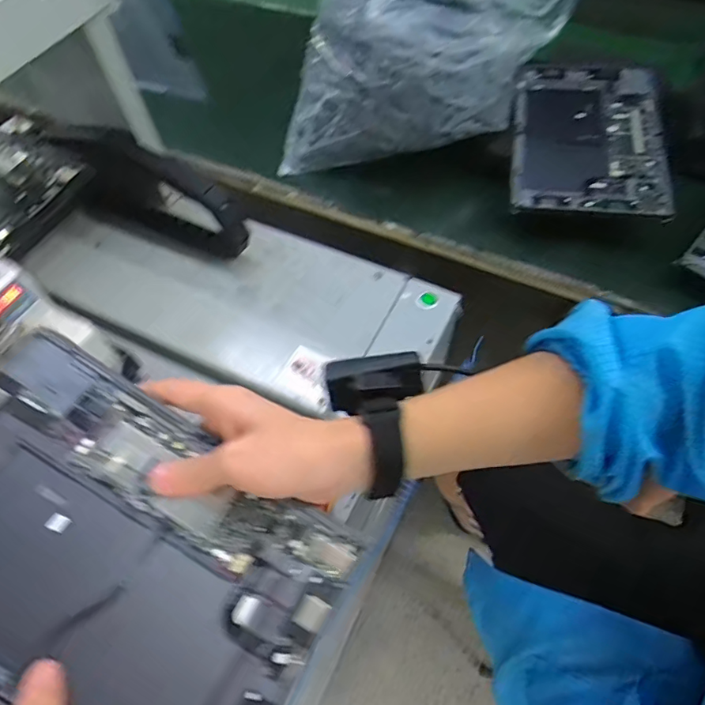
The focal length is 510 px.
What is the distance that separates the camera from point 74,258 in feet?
2.066

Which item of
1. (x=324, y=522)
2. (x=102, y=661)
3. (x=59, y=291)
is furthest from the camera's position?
(x=59, y=291)

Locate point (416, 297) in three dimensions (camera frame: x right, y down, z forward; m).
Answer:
(0.075, -0.065, 0.604)

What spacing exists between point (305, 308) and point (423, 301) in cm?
13.9

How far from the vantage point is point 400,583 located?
103.3 centimetres

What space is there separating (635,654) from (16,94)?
1.040 metres

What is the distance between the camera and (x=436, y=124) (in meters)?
0.575

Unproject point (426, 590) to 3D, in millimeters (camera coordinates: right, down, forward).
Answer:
(149, 479, 1027)

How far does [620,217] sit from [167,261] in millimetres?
533

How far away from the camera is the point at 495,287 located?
0.602 m

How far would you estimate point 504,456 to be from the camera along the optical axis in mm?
338

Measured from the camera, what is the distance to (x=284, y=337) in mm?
570

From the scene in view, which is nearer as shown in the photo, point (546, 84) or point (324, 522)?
point (324, 522)

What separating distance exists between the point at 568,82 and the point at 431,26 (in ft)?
0.727

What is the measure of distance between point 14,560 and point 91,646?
6.4 centimetres

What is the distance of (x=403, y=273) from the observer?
0.621 meters

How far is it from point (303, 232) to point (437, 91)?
0.757ft

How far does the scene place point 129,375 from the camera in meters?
0.540

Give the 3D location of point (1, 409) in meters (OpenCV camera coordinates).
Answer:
(-0.211, 0.034, 0.306)

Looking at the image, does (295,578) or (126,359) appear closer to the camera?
(295,578)

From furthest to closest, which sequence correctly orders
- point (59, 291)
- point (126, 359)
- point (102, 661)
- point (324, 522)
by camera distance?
point (59, 291) > point (126, 359) > point (324, 522) > point (102, 661)

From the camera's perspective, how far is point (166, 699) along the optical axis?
10.91 inches

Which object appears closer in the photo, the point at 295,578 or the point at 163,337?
the point at 295,578
